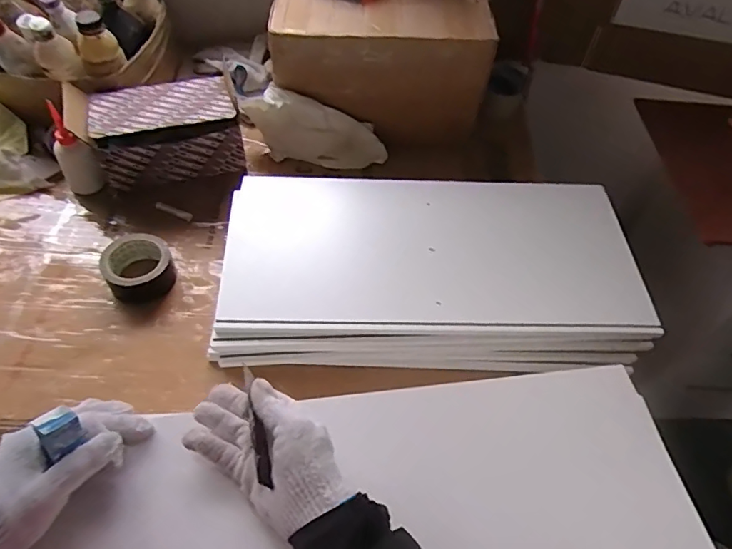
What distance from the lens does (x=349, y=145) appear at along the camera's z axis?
88.6cm

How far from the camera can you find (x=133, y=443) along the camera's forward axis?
1.399 feet

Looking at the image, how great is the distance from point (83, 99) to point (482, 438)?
0.731 m

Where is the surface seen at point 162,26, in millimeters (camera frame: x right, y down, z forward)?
(-337, -411, 821)

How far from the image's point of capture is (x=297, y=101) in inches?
32.83

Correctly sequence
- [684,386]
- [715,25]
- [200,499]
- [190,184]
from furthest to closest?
[684,386], [715,25], [190,184], [200,499]

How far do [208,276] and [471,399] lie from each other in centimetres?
44.9

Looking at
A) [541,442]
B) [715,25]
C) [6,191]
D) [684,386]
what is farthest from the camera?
[684,386]

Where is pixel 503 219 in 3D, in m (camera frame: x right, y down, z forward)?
(0.211, -0.084, 0.763)

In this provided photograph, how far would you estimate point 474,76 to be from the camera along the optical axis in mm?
813

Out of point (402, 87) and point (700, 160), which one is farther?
point (700, 160)

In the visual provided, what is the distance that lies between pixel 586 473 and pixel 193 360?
49.5cm

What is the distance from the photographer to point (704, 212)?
1.050 meters

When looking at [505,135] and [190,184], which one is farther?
[505,135]

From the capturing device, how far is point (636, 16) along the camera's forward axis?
0.959 metres

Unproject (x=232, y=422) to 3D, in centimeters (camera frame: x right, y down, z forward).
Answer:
(-11.6, 13.0, 43.4)

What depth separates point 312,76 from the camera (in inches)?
30.79

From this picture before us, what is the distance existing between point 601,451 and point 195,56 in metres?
0.920

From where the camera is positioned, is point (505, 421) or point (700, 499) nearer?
point (505, 421)

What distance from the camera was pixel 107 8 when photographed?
0.727 metres

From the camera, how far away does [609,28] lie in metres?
0.987

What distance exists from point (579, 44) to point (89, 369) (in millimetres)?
1070

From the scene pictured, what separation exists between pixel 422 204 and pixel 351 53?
0.848ft
